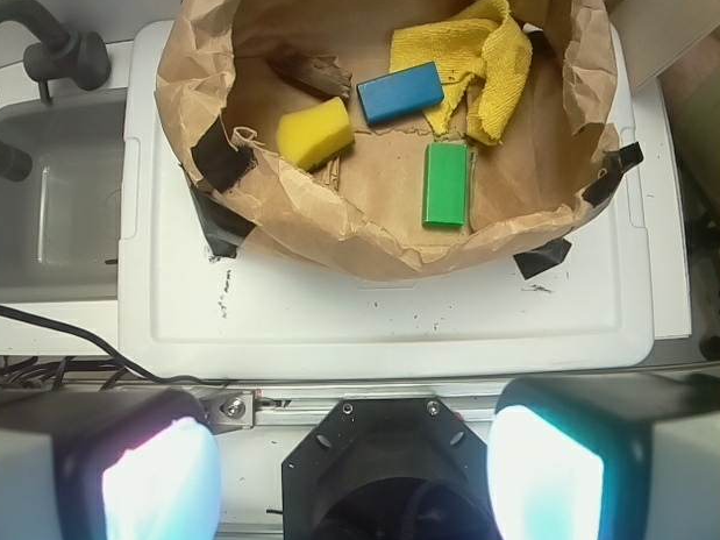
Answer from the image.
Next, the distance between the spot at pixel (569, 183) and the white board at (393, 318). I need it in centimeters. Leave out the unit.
16
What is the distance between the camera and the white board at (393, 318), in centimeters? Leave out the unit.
29
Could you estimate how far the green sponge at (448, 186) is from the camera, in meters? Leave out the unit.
0.29
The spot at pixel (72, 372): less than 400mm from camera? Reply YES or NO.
YES
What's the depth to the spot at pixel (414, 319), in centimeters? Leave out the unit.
29
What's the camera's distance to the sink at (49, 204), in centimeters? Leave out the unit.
30
